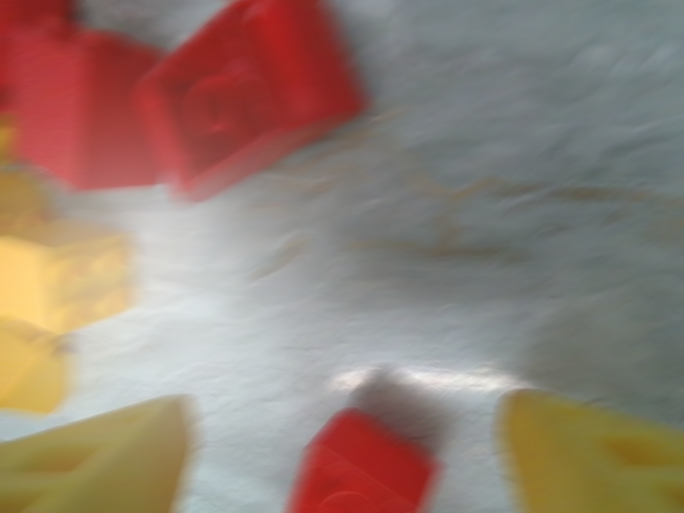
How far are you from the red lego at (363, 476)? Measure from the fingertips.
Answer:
Close to 23 millimeters.
